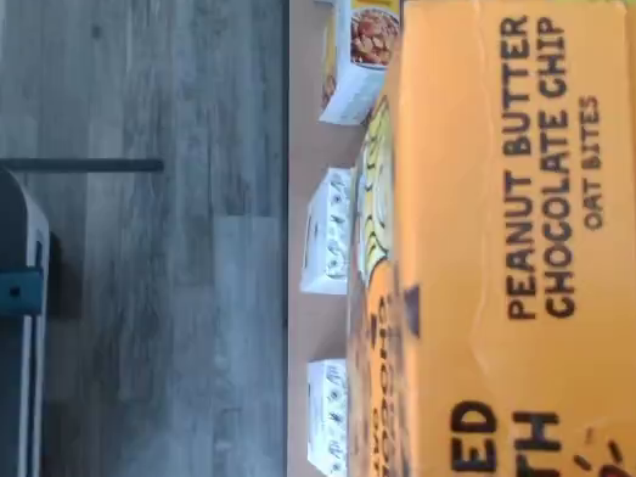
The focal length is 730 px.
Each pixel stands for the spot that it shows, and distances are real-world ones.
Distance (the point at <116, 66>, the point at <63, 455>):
534 mm
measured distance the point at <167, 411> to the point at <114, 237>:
245 mm
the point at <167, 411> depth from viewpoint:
978 mm
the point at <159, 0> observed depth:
1086 mm
